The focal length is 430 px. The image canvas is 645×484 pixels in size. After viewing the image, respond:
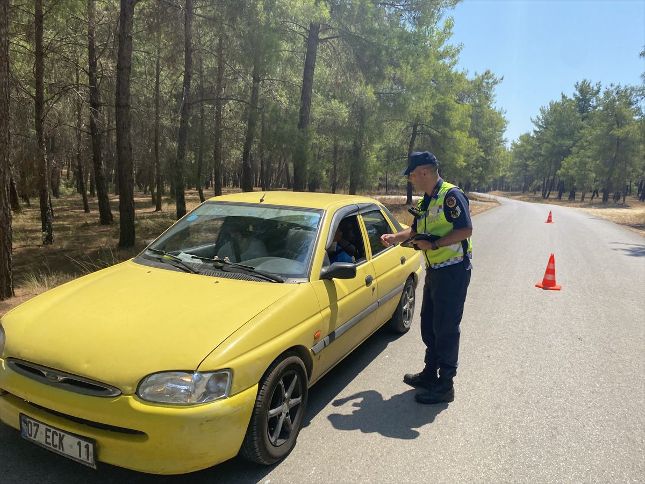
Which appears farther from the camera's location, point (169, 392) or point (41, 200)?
point (41, 200)

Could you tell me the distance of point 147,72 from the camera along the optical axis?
21203 millimetres

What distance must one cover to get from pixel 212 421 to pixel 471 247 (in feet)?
8.56

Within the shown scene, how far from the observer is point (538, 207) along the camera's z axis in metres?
38.7

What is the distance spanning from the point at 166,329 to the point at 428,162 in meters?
2.40

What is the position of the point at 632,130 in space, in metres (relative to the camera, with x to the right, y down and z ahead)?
(30.16, -10.84, 41.81)

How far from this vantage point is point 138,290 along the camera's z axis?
301cm

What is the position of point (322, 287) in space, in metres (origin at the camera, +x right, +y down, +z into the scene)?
(0.00, 0.35, 3.32)

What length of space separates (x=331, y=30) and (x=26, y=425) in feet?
47.8

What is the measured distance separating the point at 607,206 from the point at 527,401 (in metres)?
55.9

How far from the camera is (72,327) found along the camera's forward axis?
2557 mm

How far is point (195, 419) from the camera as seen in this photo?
2.22 metres

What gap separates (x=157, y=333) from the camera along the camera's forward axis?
2.46 metres

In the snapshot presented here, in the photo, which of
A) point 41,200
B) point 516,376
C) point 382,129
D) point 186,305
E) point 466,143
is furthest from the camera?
point 466,143

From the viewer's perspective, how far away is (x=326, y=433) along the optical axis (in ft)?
10.3

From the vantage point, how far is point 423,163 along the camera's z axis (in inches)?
142

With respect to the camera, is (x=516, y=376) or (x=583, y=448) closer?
(x=583, y=448)

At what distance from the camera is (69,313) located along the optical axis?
2.72 meters

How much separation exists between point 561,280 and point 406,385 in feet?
19.7

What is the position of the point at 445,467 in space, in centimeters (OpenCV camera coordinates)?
(81, 148, 282)

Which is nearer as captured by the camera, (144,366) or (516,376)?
(144,366)

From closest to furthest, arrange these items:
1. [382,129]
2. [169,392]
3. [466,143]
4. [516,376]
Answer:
[169,392] → [516,376] → [382,129] → [466,143]

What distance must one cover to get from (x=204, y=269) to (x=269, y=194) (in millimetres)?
1270
